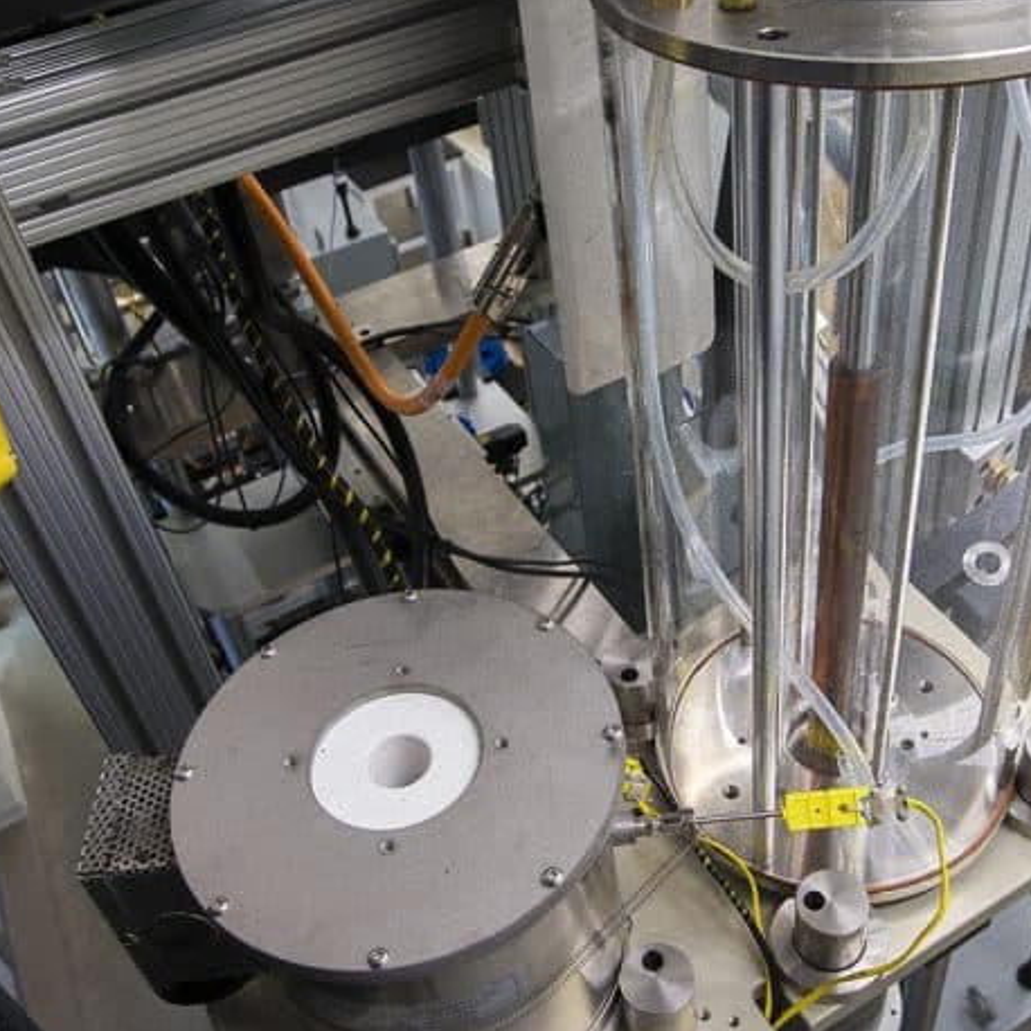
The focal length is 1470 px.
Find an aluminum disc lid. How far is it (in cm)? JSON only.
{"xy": [399, 782], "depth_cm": 80.2}
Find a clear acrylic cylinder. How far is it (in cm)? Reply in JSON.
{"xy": [867, 370], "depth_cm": 78.9}
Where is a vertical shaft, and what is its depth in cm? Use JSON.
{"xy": [766, 415], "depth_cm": 74.9}
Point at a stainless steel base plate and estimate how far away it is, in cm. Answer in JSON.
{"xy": [912, 764], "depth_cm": 98.8}
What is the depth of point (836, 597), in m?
0.880
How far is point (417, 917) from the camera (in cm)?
73.1
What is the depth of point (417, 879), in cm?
74.8
